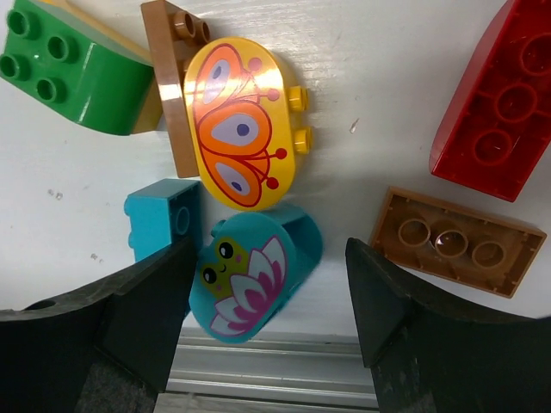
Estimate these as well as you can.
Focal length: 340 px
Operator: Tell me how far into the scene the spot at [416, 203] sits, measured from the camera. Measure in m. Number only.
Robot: 0.142
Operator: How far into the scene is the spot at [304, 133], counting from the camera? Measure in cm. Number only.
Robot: 12.6
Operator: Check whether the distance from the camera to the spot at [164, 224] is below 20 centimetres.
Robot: Yep.
